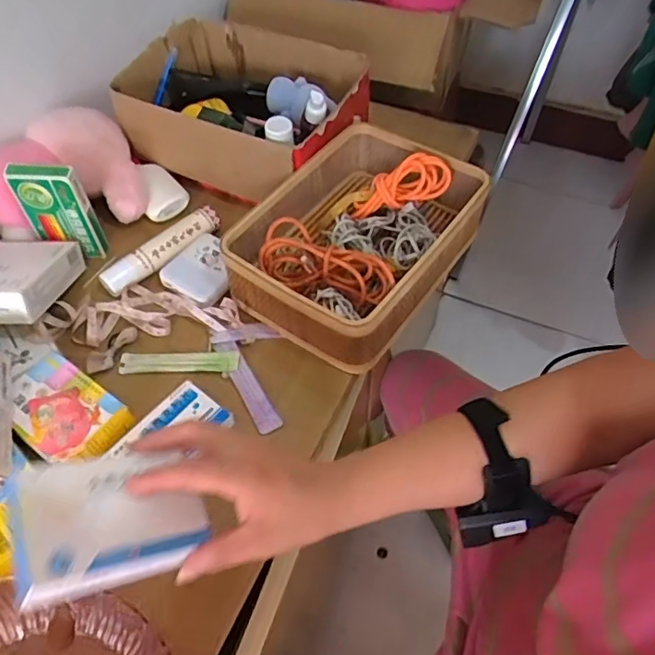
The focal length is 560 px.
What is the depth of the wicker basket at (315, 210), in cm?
65.7
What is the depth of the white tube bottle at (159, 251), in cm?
69.1
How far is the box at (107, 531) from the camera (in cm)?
36.1
